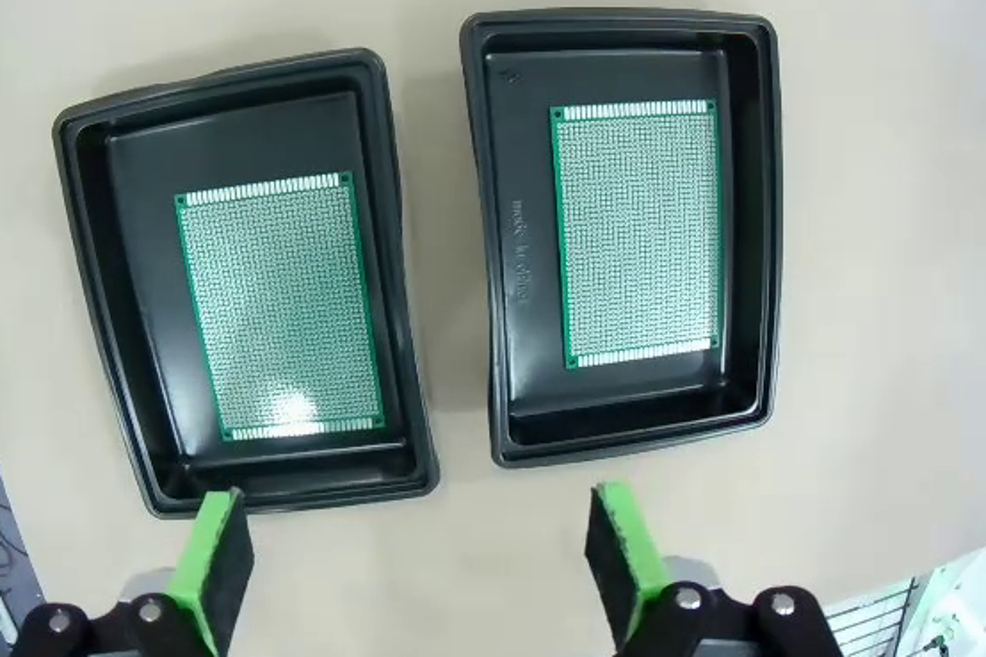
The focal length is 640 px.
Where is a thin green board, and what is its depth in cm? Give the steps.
Pixel: (273, 250)
Edge pixels: (197, 321), (367, 298)
Size in the image = √((367 - 197)² + (321 - 298)²) = 172 px
Physical size ≈ 8.0 cm
Depth = focal length · physical size / size in the image = 640 · 8.0 / 172 = 29.8 cm
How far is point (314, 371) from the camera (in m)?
0.292
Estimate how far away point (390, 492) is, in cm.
28.0
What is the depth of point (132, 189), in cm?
26.5
